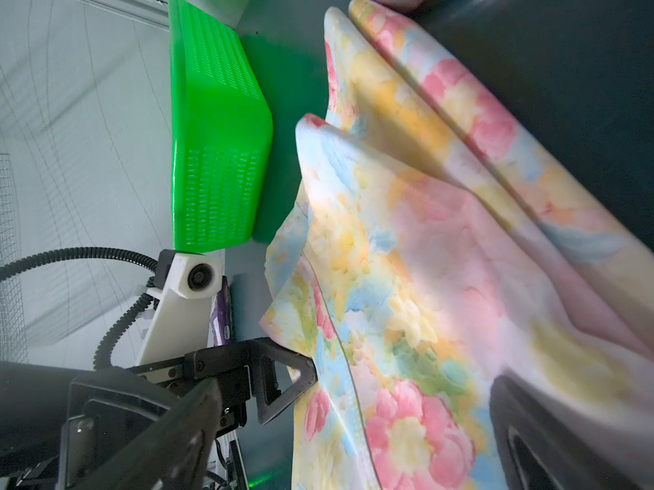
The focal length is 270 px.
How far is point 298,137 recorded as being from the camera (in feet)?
0.529

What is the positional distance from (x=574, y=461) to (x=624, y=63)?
0.096 metres

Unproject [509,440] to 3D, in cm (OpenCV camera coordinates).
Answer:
(5.7, 5.7, 8.2)

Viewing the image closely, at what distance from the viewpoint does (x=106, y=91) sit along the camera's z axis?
0.550 m

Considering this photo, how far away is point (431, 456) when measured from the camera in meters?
0.106

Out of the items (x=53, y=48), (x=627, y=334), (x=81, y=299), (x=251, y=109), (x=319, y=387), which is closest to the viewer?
(x=627, y=334)

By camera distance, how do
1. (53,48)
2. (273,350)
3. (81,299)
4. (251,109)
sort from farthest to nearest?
(81,299) > (53,48) > (251,109) > (273,350)

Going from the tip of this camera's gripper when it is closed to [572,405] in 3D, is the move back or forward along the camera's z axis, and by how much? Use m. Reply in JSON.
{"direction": "back", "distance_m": 0.027}

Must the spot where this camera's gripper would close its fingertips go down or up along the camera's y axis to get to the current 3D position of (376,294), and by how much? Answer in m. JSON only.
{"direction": "up", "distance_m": 0.026}

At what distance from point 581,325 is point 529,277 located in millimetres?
17

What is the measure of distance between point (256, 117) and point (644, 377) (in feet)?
1.076

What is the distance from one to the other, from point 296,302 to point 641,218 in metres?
0.187

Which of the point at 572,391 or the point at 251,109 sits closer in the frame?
the point at 572,391

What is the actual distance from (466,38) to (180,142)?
0.250 metres

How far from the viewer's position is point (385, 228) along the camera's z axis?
0.406 ft

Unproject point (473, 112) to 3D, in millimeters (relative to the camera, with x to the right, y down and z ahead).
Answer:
(55, -47, 99)

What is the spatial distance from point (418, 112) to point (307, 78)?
0.569ft

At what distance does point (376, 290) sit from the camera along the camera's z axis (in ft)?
0.452

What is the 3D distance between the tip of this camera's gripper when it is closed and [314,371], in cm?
10.9

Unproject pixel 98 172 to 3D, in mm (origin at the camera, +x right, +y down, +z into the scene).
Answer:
(-446, -134, 569)

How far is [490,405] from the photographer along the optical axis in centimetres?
9.1

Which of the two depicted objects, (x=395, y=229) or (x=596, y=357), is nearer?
(x=596, y=357)

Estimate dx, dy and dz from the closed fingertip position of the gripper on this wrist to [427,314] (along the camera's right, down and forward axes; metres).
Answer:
(0.034, -0.024, 0.013)

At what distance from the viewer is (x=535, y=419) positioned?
7.1cm

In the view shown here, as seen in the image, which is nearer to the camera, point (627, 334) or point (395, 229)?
point (627, 334)

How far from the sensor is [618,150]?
70 millimetres

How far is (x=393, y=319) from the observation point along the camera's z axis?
0.127 meters
